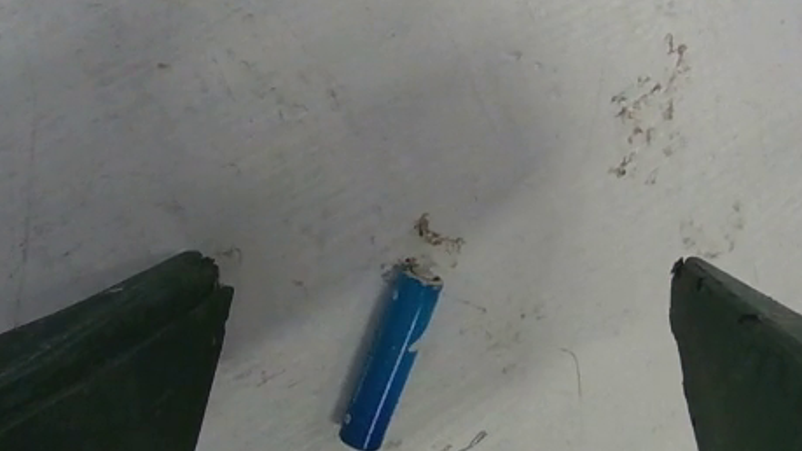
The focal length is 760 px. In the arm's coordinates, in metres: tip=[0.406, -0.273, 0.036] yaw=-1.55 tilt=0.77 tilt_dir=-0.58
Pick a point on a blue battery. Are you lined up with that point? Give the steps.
Blue battery: at (418, 287)
Spot straight below the gripper: (394, 233)
Gap right in the picture ≈ 0.004 m
Gap up in the picture ≈ -0.011 m
Picture right, in the arm's axes = (cos(yaw), sin(yaw)) = (cos(-1.55), sin(-1.55)) = (0.021, -1.000)
Picture up, in the arm's axes = (-sin(yaw), cos(yaw)) = (1.000, 0.021)
Move = gap right × picture right + gap up × picture up = 0.004 × (0.021, -1.000) + (-0.011) × (1.000, 0.021) = (-0.011, -0.004) m
New position = tip + move = (0.406, -0.273) + (-0.011, -0.004) = (0.395, -0.277) m
Length of the move = √((-0.011)² + (-0.004)²) = 0.012 m
Lined up (within 0.02 m)? 0.012 < 0.02, so yes
